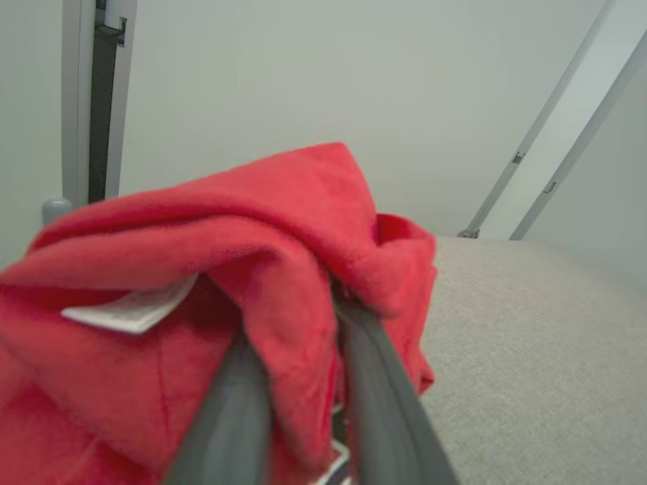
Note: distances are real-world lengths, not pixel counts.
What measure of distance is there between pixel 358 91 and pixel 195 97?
0.295 metres

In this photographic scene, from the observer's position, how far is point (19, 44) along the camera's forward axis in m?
0.341

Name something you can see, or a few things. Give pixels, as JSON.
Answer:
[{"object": "clothing", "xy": [261, 222]}]

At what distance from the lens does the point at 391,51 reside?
0.596m

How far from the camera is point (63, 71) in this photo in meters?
0.377

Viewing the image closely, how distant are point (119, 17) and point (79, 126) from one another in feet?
0.482

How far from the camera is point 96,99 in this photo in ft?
1.352

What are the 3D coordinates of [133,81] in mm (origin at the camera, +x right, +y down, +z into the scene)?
(-252, -214, 422)

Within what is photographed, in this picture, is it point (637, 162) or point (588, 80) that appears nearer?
point (637, 162)

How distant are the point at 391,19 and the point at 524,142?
2.074 ft

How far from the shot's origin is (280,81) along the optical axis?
524mm

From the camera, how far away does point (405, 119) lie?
70.9 cm

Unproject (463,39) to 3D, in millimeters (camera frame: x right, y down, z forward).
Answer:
(282, -411, 661)

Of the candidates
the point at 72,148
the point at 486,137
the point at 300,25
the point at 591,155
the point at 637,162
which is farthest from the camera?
the point at 486,137

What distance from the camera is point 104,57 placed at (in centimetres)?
39.2

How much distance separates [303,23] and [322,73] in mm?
81

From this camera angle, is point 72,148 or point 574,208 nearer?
point 72,148

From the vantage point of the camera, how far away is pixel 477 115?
0.823 meters
